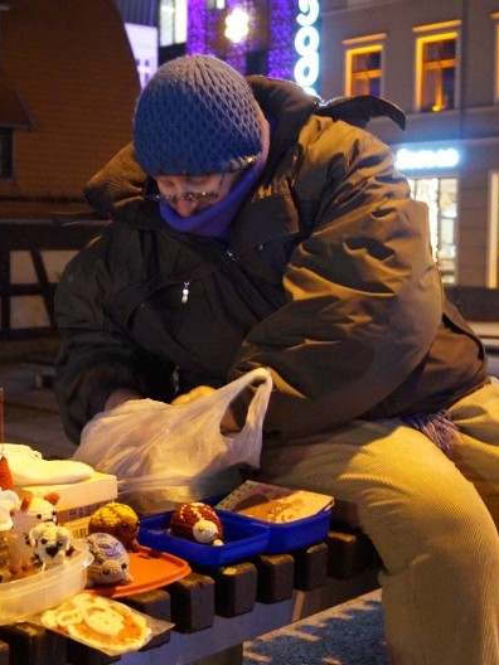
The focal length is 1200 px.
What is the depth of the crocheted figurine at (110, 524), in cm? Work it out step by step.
Edges: (87, 526), (139, 526)
Real span ≈ 12.4 cm
Span in the image = 139 − 87 = 52 px
Depth = focal length × real span / span in the image = 1200 × 12.4 / 52 = 286.2 cm
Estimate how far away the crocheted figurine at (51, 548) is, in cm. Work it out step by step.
Edges: (48, 521), (48, 569)
Real span ≈ 10.0 cm
Span in the image = 569 − 521 = 48 px
Depth = focal length × real span / span in the image = 1200 × 10.0 / 48 = 250.0 cm
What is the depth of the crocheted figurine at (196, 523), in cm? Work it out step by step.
Edges: (169, 525), (222, 525)
Real span ≈ 13.1 cm
Span in the image = 222 − 169 = 53 px
Depth = focal length × real span / span in the image = 1200 × 13.1 / 53 = 296.6 cm
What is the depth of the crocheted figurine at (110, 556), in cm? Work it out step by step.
Edges: (106, 533), (106, 586)
Real span ≈ 11.9 cm
Span in the image = 586 − 533 = 53 px
Depth = focal length × real span / span in the image = 1200 × 11.9 / 53 = 269.4 cm
